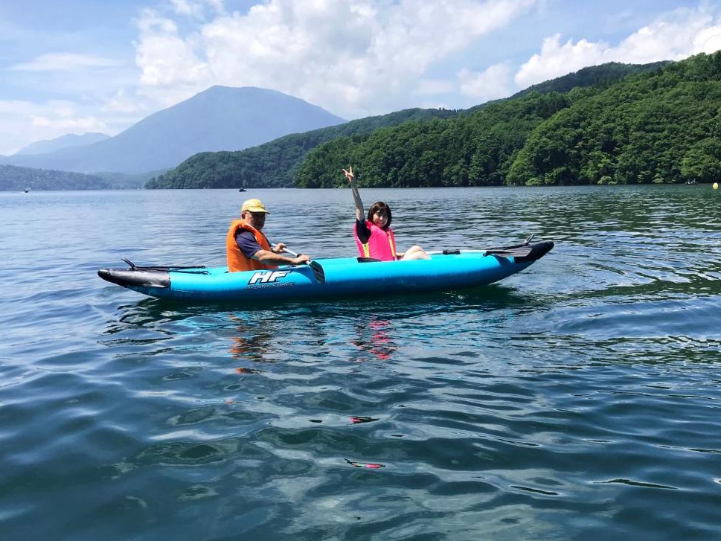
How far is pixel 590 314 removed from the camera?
8.78 metres

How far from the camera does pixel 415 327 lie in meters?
8.48

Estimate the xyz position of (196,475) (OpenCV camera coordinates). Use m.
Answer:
(-1.21, 1.52, 4.29)

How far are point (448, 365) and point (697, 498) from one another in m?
3.17

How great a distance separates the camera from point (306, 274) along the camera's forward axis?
33.5 ft

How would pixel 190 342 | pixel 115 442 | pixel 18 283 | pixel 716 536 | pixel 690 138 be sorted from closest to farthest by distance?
1. pixel 716 536
2. pixel 115 442
3. pixel 190 342
4. pixel 18 283
5. pixel 690 138

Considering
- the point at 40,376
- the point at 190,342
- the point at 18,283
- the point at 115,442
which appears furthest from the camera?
the point at 18,283

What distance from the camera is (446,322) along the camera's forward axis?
8755mm

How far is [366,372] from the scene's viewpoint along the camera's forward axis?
21.2 feet

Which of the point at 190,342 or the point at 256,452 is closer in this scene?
the point at 256,452

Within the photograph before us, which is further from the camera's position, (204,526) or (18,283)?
(18,283)

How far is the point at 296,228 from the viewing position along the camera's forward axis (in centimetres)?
2835

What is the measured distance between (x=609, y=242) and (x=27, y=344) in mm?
15785

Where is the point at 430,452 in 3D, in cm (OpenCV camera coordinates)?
(55, 142, 450)

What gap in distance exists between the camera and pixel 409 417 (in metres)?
5.18

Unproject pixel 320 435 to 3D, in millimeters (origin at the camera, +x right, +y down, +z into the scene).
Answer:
(-339, 1396, 4875)

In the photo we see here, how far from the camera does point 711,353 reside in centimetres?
678

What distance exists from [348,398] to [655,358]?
3.66m

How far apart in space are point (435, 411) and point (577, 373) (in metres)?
1.90

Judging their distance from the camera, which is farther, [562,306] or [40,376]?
[562,306]

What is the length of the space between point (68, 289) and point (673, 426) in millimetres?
11975

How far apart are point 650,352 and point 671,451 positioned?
2725 millimetres

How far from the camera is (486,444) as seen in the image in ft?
15.0
